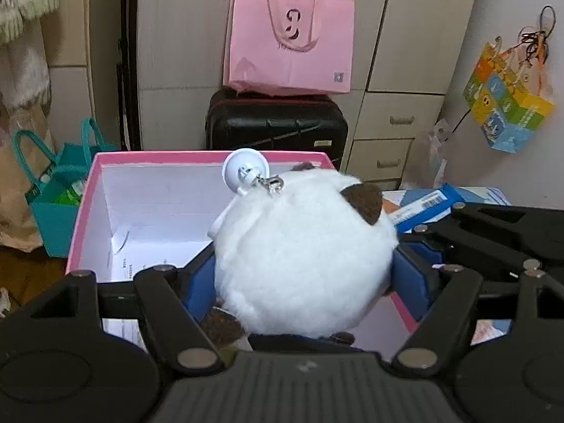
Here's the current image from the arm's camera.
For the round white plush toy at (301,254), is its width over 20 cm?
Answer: No
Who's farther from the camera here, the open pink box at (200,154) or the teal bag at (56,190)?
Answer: The teal bag
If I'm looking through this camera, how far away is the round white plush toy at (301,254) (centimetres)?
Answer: ~12.7 cm
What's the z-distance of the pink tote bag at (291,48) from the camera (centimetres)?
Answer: ~91.1 cm
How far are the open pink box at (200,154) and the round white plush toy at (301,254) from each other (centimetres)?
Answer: ~20.8 cm
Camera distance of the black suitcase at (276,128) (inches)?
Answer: ~36.1 in
